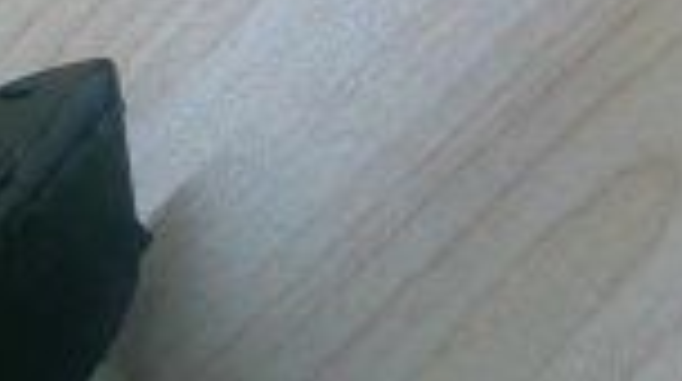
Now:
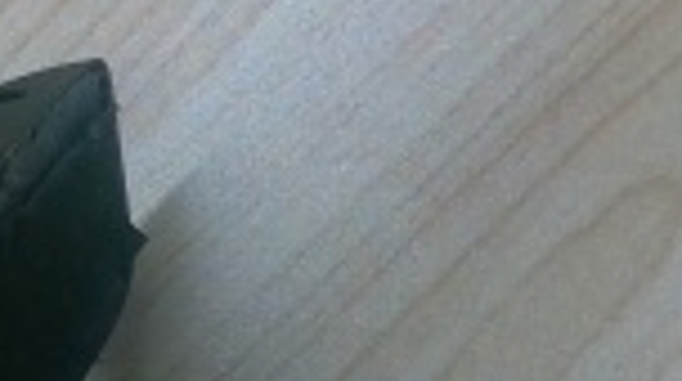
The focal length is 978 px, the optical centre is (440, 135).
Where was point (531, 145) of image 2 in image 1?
[529, 126]
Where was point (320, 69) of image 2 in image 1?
[321, 50]
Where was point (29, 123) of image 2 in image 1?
on the gripper
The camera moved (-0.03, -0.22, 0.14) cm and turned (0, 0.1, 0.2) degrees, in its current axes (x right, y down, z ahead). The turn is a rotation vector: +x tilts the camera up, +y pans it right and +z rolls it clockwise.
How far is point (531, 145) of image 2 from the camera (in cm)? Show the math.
Same point in image 1: (529, 126)
Lens distortion: small
With the camera's turn undone = (529, 126) rotated by (0, -0.1, -0.2) degrees = (527, 126)
Disparity in y = 126 - 145 = -19 px
Pixels from centre = 126 - 135 = -9 px
Depth = (focal length · move down - pixels from centre · move ahead) / disparity = (978 · (-0.22) - (-9) · 0.14) / (-19) = (-215.16 - (-1.26)) / (-19) = -213.9 / (-19) = 11.3 cm
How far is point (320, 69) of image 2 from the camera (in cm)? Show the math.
Same point in image 1: (321, 50)
Lens distortion: small
With the camera's turn undone = (321, 50) rotated by (0, -0.1, -0.2) degrees = (319, 50)
Disparity in y = 50 - 69 = -19 px
Pixels from centre = 50 - 135 = -85 px
Depth = (focal length · move down - pixels from centre · move ahead) / disparity = (978 · (-0.22) - (-85) · 0.14) / (-19) = (-215.16 - (-11.9)) / (-19) = -203.26 / (-19) = 10.7 cm
